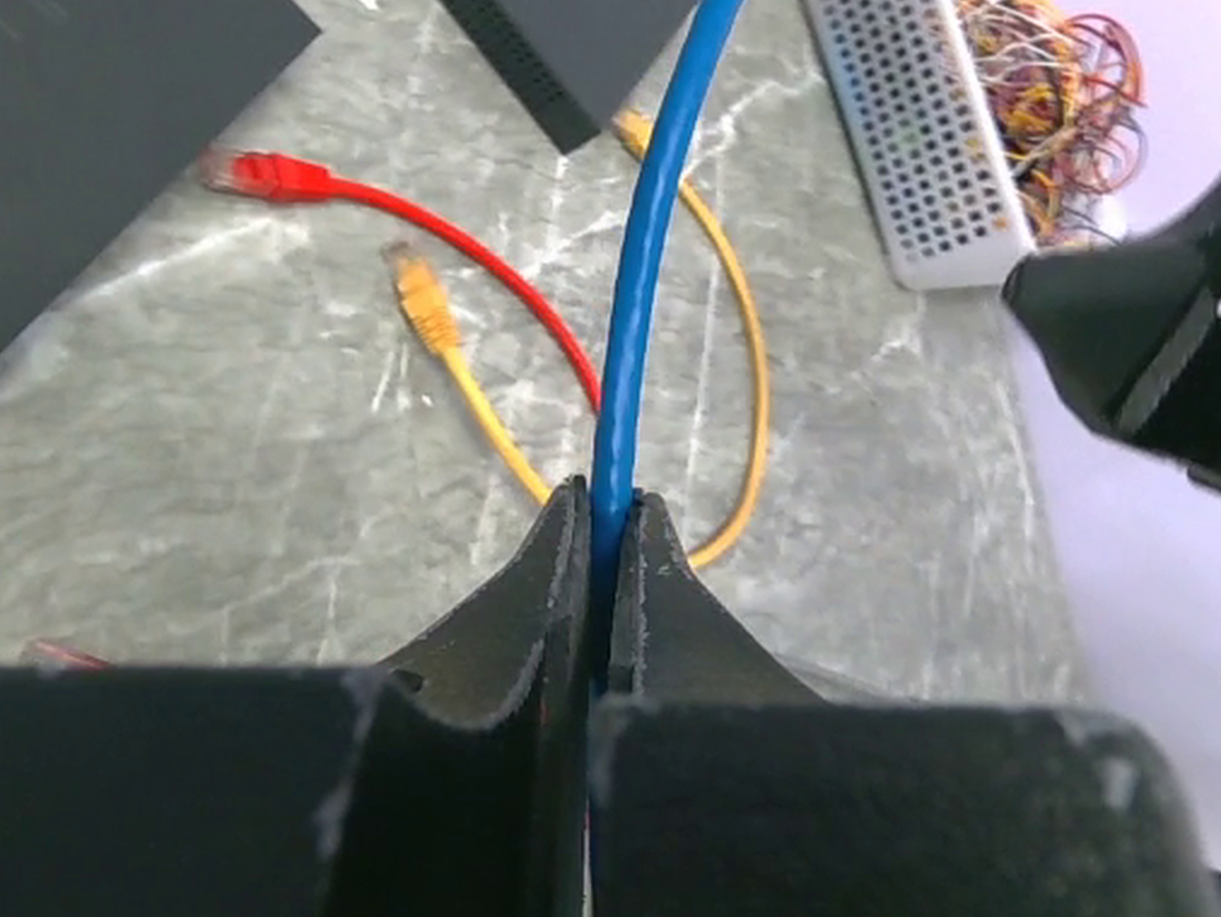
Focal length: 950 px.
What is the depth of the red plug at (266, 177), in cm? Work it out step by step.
True span ≈ 4.2 cm
Edge pixels: (200, 173), (333, 181)
Span in the image = √((333 − 200)² + (181 − 173)²) = 133 px
Depth = focal length × true span ÷ span in the image = 950 × 4.2 ÷ 133 = 30.0 cm
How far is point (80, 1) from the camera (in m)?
0.250
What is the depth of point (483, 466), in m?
0.345
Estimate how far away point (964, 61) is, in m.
0.555
